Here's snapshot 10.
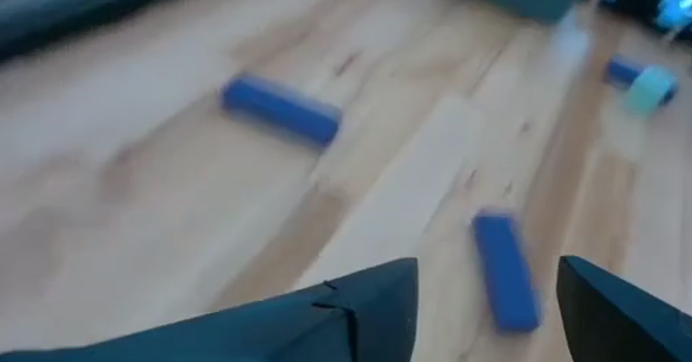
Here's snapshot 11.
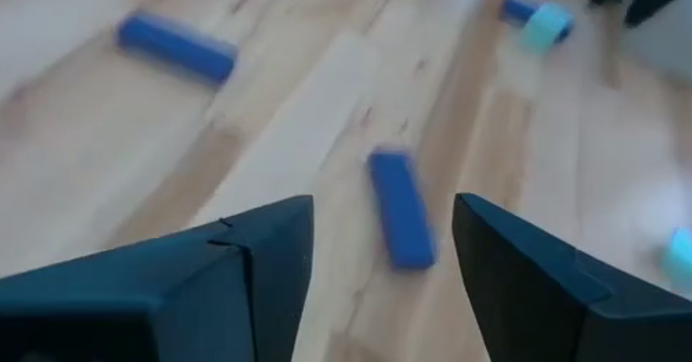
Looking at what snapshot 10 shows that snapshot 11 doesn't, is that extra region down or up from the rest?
up
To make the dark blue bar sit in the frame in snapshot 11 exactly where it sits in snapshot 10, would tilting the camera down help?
no
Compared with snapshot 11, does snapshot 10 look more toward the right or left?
left
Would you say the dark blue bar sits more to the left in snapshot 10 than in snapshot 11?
no
